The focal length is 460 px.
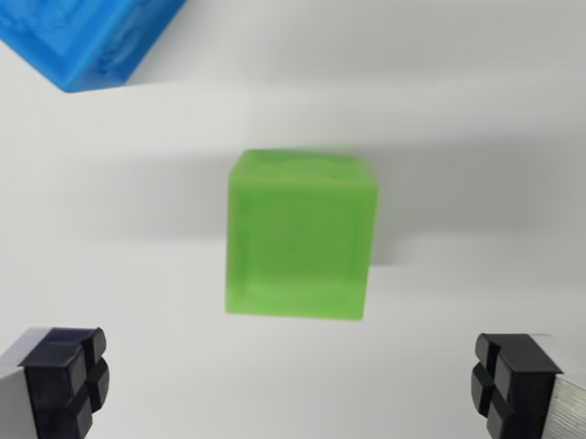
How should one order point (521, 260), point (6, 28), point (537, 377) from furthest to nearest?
1. point (521, 260)
2. point (6, 28)
3. point (537, 377)

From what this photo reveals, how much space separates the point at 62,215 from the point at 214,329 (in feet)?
0.299

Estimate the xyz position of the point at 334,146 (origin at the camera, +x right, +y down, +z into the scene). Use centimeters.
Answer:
(1.6, -3.4, 21.0)

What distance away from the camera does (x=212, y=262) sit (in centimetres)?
22.6

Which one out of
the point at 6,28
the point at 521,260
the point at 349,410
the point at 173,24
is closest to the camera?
the point at 6,28

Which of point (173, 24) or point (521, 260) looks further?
point (521, 260)

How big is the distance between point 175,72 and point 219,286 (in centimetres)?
10.2

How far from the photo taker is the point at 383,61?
200 mm

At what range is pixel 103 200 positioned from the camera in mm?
218

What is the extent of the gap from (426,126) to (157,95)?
0.120m

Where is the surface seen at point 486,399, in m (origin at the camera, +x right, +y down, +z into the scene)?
(0.041, 0.040, 0.104)

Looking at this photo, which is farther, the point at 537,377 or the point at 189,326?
the point at 189,326

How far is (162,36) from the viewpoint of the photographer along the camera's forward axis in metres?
0.198

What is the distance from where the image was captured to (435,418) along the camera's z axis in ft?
0.821

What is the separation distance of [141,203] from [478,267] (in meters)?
0.164

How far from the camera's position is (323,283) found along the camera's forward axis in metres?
0.173

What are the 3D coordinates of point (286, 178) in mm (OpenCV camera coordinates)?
(-5, -15, 166)

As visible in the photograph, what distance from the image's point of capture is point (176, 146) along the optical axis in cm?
21.1

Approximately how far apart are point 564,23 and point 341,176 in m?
0.117

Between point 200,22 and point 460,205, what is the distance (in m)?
0.141

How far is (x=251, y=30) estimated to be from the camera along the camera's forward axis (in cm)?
19.7

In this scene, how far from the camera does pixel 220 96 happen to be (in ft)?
0.671
